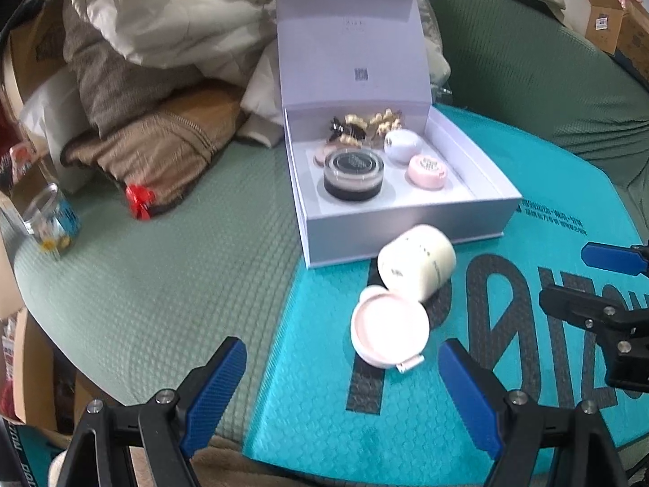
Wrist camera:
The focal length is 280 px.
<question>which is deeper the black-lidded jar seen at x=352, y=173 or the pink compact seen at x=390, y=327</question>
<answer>The black-lidded jar</answer>
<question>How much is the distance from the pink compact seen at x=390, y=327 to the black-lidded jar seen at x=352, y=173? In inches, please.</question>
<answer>About 6.3 inches</answer>
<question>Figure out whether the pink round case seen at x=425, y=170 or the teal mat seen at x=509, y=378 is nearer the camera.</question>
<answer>The teal mat</answer>
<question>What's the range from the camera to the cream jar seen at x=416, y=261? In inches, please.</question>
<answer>About 7.4 inches</answer>
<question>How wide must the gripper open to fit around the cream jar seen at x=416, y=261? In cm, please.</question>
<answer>About 6.2 centimeters</answer>
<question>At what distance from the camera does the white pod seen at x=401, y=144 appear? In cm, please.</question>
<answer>About 30.8 centimeters</answer>
